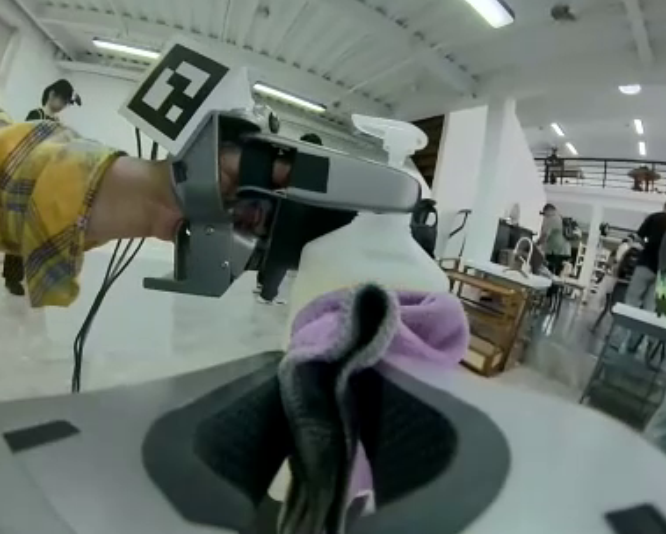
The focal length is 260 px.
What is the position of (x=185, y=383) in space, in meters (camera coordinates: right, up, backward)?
(-0.054, -0.045, -0.089)

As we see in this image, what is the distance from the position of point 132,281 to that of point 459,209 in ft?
11.503

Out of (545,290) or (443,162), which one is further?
(443,162)

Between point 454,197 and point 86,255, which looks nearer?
point 86,255

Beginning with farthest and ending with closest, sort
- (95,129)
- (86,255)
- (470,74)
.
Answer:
(95,129), (470,74), (86,255)

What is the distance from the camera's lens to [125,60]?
9.504 feet

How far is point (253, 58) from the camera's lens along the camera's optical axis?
9.154 feet

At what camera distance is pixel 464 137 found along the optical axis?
10.008ft

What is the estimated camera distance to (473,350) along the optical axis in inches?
75.82

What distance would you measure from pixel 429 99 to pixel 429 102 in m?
0.048

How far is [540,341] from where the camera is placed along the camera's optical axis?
2007 millimetres

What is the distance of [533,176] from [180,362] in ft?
19.122

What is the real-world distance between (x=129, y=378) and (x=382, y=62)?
3723 mm

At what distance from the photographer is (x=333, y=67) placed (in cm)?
291.7

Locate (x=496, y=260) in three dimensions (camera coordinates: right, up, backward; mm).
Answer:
(1915, 25, -2853)

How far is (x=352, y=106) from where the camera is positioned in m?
3.593

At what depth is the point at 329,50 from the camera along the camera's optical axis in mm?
2505
